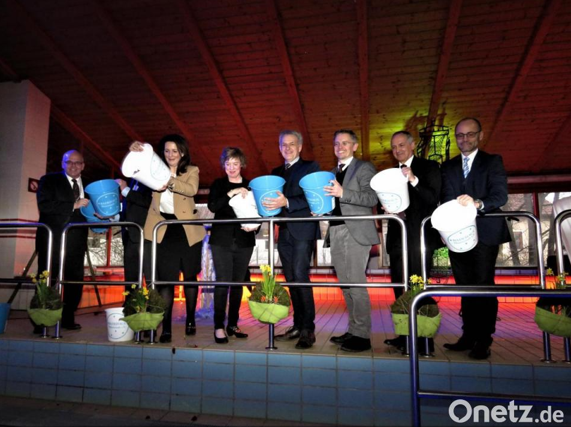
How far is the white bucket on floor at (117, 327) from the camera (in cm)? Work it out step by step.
Endpoints: (119, 307), (119, 342)
Real size ≈ 27.6 cm
Apparent size = 342 - 307 = 35 px
Focal length ≈ 380 px
Distance from the camera = focal length · real size / apparent size = 380 · 27.6 / 35 = 299.7 cm
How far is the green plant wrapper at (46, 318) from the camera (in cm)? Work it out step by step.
Endpoints: (28, 315), (61, 315)
Real size ≈ 26.2 cm
Apparent size = 61 - 28 = 33 px
Distance from the camera = focal length · real size / apparent size = 380 · 26.2 / 33 = 301.7 cm
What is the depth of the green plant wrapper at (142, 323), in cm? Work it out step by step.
Endpoints: (122, 319), (163, 315)
Real size ≈ 30.8 cm
Apparent size = √((163 - 122)² + (319 - 315)²) = 41 px
Distance from the camera = focal length · real size / apparent size = 380 · 30.8 / 41 = 285.5 cm
